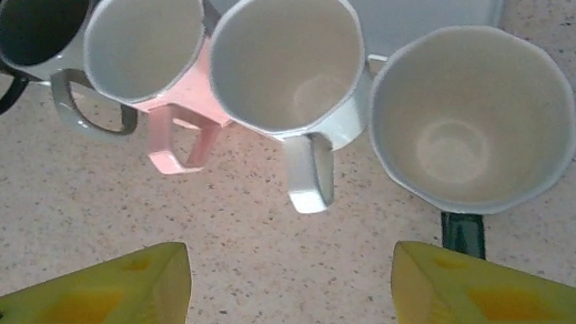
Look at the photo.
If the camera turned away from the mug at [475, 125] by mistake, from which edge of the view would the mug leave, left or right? Right.
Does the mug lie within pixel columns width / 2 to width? Yes.
